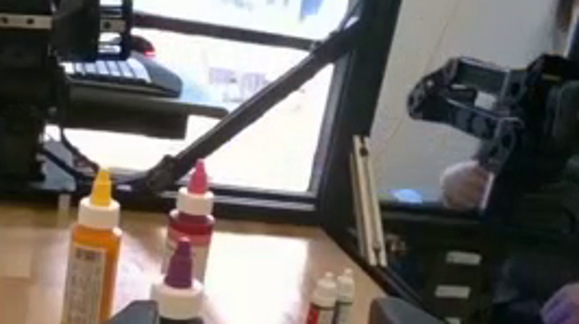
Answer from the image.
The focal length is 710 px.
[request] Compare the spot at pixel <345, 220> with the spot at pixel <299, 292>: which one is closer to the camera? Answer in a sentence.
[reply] The spot at pixel <299, 292> is nearer.
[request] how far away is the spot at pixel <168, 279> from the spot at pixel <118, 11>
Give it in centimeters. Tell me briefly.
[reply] Just about 31.1 cm.
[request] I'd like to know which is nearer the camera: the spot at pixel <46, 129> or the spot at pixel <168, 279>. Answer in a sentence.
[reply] It looks like the spot at pixel <168, 279> is nearer.
